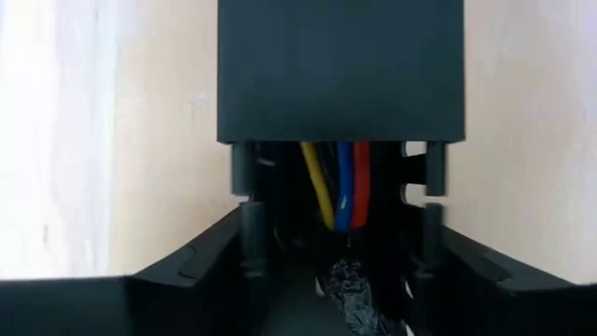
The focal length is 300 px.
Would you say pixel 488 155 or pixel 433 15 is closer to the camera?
pixel 433 15

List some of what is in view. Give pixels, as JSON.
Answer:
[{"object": "cables", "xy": [344, 185]}]

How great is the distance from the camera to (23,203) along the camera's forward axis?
0.101 m

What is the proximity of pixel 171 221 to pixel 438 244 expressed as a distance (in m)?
0.082

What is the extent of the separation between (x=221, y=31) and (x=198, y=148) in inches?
1.76

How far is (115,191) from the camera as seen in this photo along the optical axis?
0.101m

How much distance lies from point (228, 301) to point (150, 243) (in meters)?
0.044

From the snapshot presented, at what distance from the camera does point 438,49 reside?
65 millimetres

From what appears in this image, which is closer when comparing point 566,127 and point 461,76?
point 461,76

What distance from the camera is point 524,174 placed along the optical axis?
96 millimetres

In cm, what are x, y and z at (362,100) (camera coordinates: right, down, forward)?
(1.3, -1.5, 6.6)

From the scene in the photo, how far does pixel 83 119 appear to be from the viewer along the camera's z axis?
10.1cm

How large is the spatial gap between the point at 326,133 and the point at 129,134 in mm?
72

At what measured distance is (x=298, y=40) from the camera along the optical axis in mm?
66

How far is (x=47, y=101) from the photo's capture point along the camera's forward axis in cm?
10.1

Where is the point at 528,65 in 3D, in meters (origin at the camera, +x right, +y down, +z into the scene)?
(0.072, -0.033, 0.094)

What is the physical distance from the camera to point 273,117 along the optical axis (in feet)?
0.217
